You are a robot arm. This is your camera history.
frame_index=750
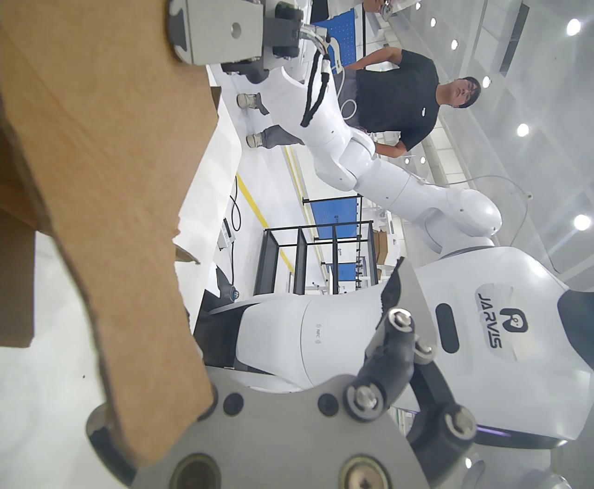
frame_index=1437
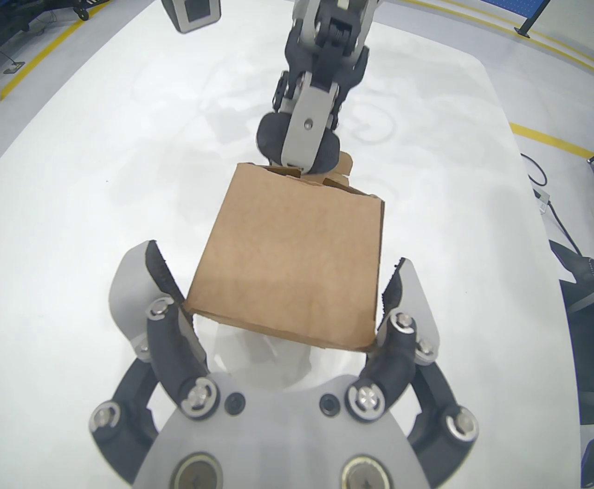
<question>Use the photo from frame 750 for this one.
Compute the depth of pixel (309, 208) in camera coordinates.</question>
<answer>about 407.4 cm</answer>
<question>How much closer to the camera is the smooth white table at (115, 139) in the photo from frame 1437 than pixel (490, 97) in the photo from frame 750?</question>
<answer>314.6 cm</answer>
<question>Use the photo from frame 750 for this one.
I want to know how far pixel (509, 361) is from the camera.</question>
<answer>about 24.8 cm</answer>
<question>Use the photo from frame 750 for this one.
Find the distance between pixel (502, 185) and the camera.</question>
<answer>about 332.4 cm</answer>
